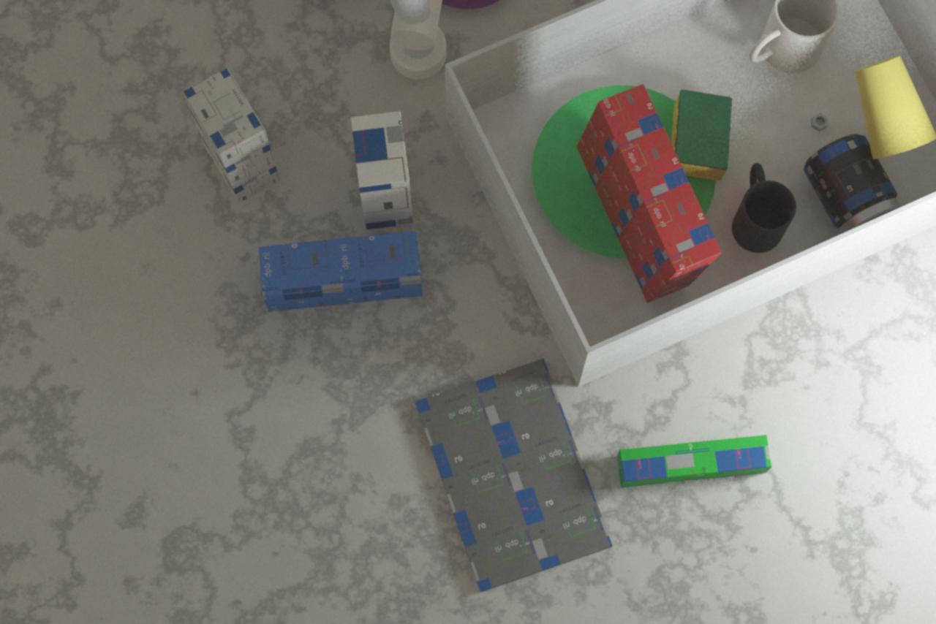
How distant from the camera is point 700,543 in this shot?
2.105m

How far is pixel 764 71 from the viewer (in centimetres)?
227.1

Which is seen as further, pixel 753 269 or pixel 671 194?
pixel 753 269

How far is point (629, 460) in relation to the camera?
6.856 ft

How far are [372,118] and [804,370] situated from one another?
2.056 ft

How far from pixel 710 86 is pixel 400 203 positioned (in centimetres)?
45.5

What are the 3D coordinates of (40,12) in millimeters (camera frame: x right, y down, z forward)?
(-571, -401, 2296)

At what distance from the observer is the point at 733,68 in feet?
7.456

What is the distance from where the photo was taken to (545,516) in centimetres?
210.3

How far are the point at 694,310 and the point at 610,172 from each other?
0.664 feet

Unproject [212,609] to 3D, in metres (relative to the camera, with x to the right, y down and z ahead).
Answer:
(-0.310, 0.361, 2.082)

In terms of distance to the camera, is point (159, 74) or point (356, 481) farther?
point (159, 74)

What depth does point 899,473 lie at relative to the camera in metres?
2.129

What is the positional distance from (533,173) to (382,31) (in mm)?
288

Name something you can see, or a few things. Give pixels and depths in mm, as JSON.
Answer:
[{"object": "box", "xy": [340, 271], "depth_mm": 2124}]

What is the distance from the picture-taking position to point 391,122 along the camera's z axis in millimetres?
2079

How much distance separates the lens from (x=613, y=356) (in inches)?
81.94
